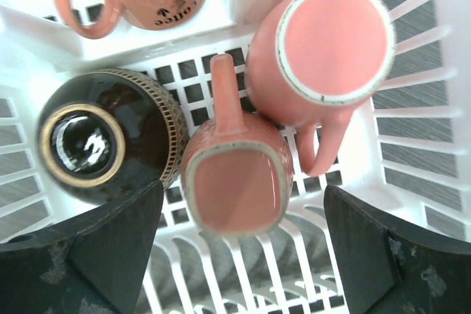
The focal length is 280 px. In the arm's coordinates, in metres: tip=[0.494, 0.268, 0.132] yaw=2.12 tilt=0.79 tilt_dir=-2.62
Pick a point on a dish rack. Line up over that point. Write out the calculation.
Dish rack: pixel (260, 273)
Spot straight below the gripper: (241, 189)
Gap right in the picture: about 0.019 m
Gap up in the picture: about -0.102 m
Picture right, in the arm's axes = (cos(yaw), sin(yaw)) = (cos(2.12), sin(2.12)) = (-0.522, 0.853)
Picture up, in the arm's axes = (-sin(yaw), cos(yaw)) = (-0.853, -0.522)
Move = gap right * picture right + gap up * picture up = 0.019 * (-0.522, 0.853) + (-0.102) * (-0.853, -0.522) = (0.077, 0.069) m
Target = tip + move = (0.494, 0.268) + (0.077, 0.069) = (0.571, 0.337) m
Length of the move = sqrt(0.077^2 + 0.069^2) = 0.103 m
Already lined up (within 0.02 m)? 0.103 >= 0.02, so no
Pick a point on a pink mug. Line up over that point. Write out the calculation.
Pink mug: pixel (319, 62)
Spot straight below the gripper: (241, 189)
Gap right in the picture: about 0.037 m
Gap up in the picture: about 0.063 m
Picture right, in the arm's axes = (cos(yaw), sin(yaw)) = (cos(2.12), sin(2.12)) = (-0.522, 0.853)
Picture up, in the arm's axes = (-sin(yaw), cos(yaw)) = (-0.853, -0.522)
Move = gap right * picture right + gap up * picture up = 0.037 * (-0.522, 0.853) + 0.063 * (-0.853, -0.522) = (-0.073, -0.001) m
Target = tip + move = (0.494, 0.268) + (-0.073, -0.001) = (0.421, 0.267) m
Length of the move = sqrt((-0.073)^2 + (-0.001)^2) = 0.073 m
Already lined up (within 0.02 m)? 0.073 >= 0.02, so no
